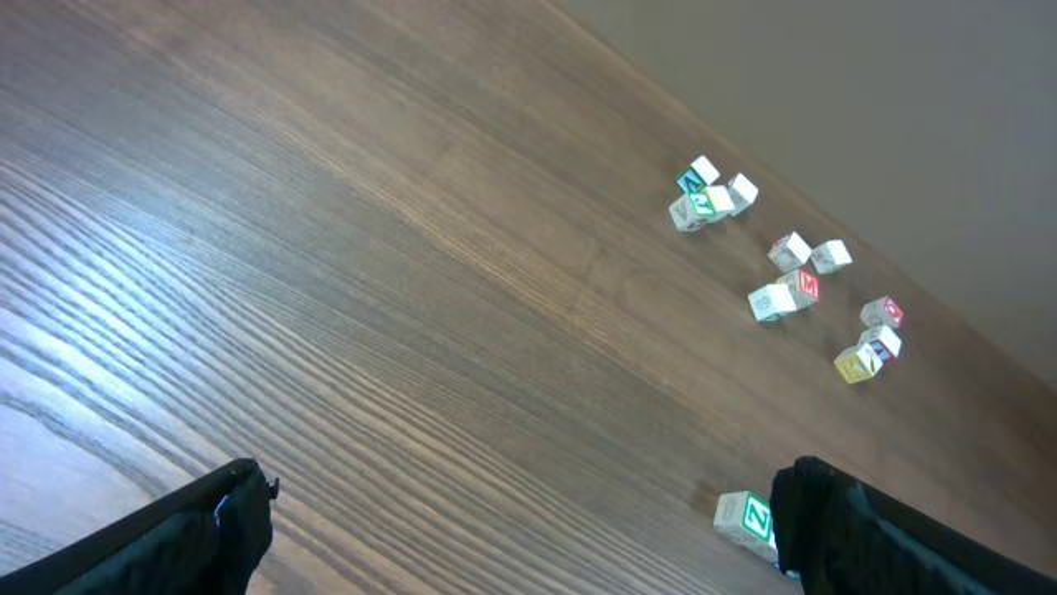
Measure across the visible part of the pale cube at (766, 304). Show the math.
Physical span ~ 4.0 cm
Edge pixels: (752, 310), (790, 295)
Span in pixels = sqrt((790 - 752)**2 + (310 - 295)**2) = 41 px
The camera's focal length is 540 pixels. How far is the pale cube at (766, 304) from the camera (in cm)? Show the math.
Depth = focal length * physical span / span in pixels = 540 * 4.0 / 41 = 52.7 cm
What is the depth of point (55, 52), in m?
0.35
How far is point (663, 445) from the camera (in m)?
0.44
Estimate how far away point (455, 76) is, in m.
0.51
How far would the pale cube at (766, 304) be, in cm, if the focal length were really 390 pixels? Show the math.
Depth = focal length * physical span / span in pixels = 390 * 4.0 / 41 = 38.0 cm
